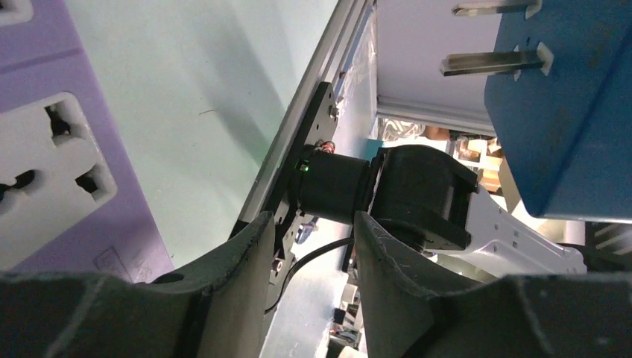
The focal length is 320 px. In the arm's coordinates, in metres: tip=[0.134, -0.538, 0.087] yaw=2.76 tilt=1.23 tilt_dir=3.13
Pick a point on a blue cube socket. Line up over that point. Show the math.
Blue cube socket: pixel (560, 112)
Where the gripper would land: (182, 187)
Gap right in the image ≈ -0.039 m, ignoring height (the point only appears right of the landing spot because of the viewpoint)
Gap up in the image ≈ 0.071 m
Image right, in the arm's axes = (cos(yaw), sin(yaw)) = (cos(2.76), sin(2.76)) = (-0.928, 0.372)
Image up, in the arm's axes = (-sin(yaw), cos(yaw)) = (-0.372, -0.928)
Move = gap right × image right + gap up × image up = -0.039 × (-0.928, 0.372) + 0.071 × (-0.372, -0.928) = (0.010, -0.080) m
New position = tip + move = (0.134, -0.538) + (0.010, -0.080) = (0.144, -0.618) m
Distance to move = √(0.010² + (-0.080)²) = 0.081 m
Lined up before moving (within 0.02 m)? 0.081 ≥ 0.02, so no
